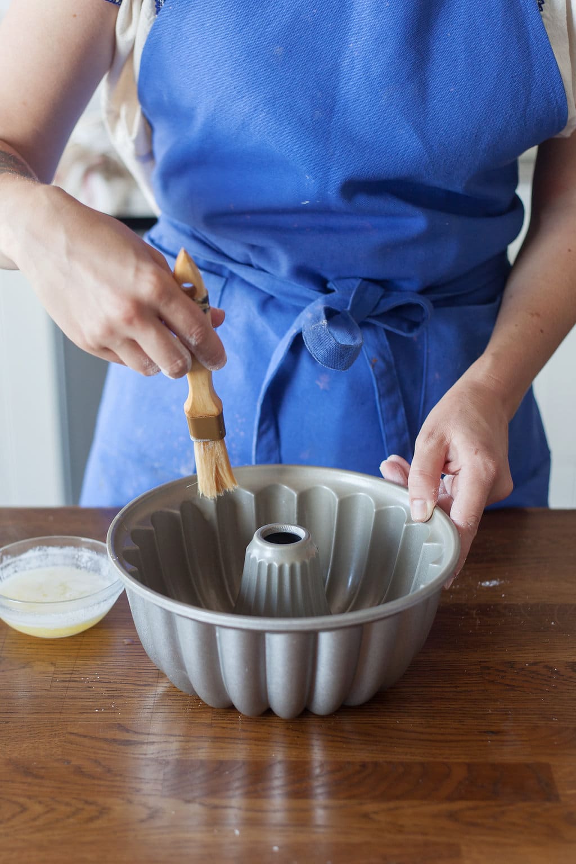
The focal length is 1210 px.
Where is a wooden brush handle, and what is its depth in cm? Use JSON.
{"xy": [198, 372], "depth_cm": 89.0}
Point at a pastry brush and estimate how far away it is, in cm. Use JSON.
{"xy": [205, 399], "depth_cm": 89.9}
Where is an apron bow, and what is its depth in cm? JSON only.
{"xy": [353, 310], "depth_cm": 106.6}
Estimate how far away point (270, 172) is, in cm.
104.0
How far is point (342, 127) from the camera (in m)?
1.00
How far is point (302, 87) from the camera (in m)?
0.99
